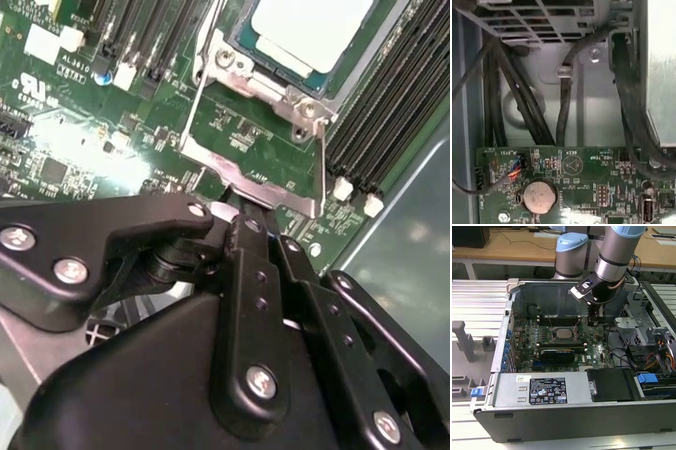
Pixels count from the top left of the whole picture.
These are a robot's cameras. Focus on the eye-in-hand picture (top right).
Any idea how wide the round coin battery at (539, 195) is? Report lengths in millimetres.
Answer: 21
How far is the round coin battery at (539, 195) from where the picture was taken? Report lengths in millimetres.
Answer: 191
